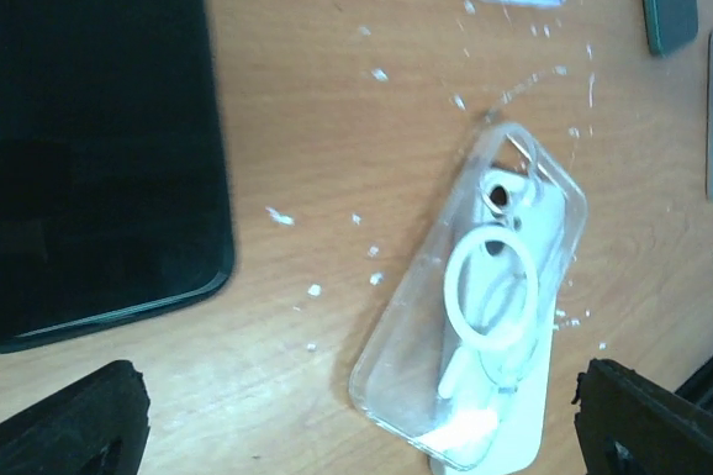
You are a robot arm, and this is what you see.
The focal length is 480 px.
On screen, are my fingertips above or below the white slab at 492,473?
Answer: Above
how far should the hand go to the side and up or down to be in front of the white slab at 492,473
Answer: Right by 65 mm, down by 143 mm
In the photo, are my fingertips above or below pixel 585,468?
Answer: Above
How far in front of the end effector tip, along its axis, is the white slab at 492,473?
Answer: Around 90 mm
